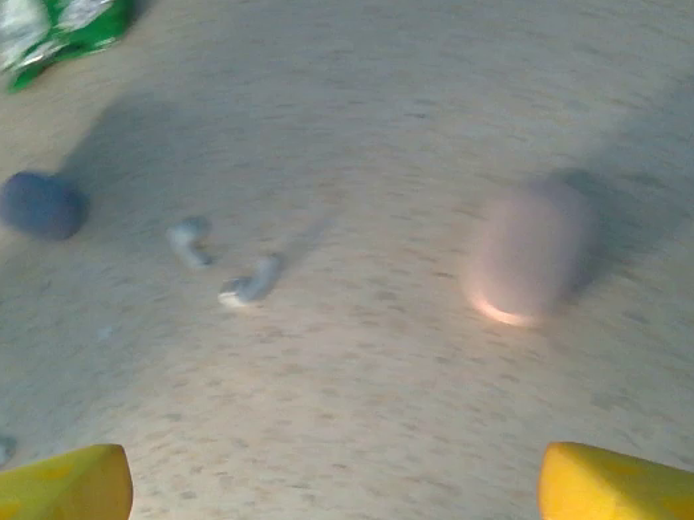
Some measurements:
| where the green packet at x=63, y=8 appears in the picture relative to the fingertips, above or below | above |
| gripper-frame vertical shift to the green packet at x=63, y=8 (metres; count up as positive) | 0.083 |
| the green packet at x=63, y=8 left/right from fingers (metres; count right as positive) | -0.197 |
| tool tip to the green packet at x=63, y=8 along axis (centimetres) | 35.9 |
